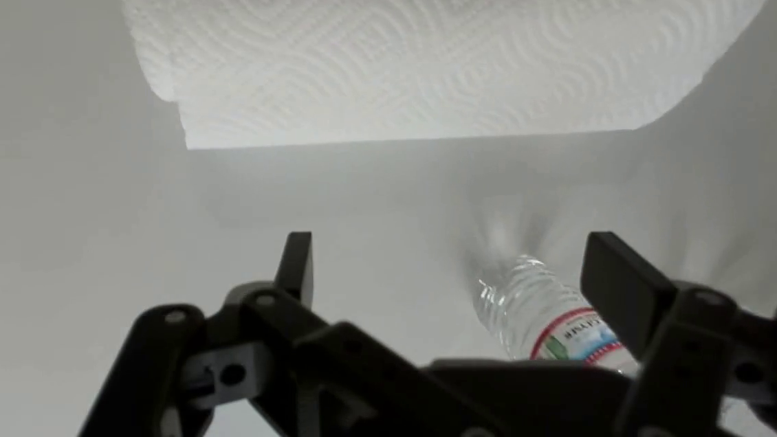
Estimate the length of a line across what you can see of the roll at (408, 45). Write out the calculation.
Physical span ≈ 28.9 cm
Edges: (134, 45), (730, 45)
Span in pixels = 730 − 134 = 596 px
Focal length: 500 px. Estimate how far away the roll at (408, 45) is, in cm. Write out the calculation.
Depth = focal length × physical span / span in pixels = 500 × 28.9 / 596 = 24.2 cm
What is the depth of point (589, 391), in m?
0.089
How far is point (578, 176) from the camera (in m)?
0.380
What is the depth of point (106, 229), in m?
0.339
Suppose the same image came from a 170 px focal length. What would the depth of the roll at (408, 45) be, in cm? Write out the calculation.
Depth = focal length × physical span / span in pixels = 170 × 28.9 / 596 = 8.2 cm
